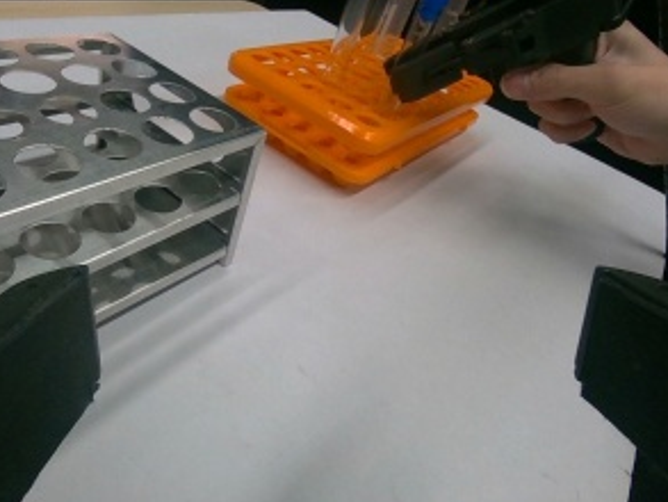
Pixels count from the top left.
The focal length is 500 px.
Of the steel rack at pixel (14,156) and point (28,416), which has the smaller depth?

Point (28,416)

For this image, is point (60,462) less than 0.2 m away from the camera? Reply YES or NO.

YES

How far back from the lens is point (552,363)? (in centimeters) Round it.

~27 cm

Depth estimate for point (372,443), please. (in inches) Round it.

~8 in

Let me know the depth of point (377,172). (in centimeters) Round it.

~33 cm

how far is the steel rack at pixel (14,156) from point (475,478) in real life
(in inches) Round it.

~8 in

